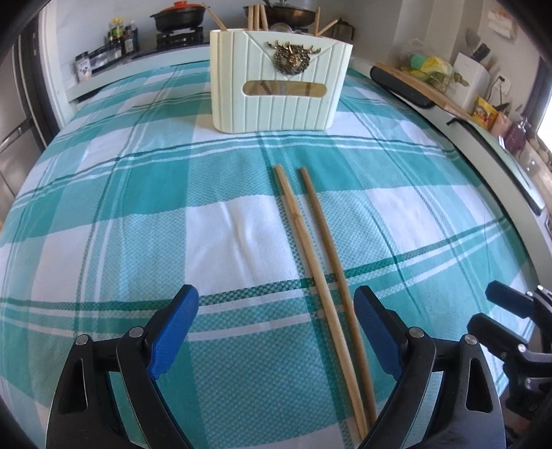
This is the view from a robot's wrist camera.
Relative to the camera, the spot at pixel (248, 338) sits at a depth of 11.3 cm.
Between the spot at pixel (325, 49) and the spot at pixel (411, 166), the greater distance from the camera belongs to the spot at pixel (411, 166).
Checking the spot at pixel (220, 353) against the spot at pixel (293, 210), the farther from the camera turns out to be the spot at pixel (293, 210).
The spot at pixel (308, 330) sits 11.8 cm from the camera.
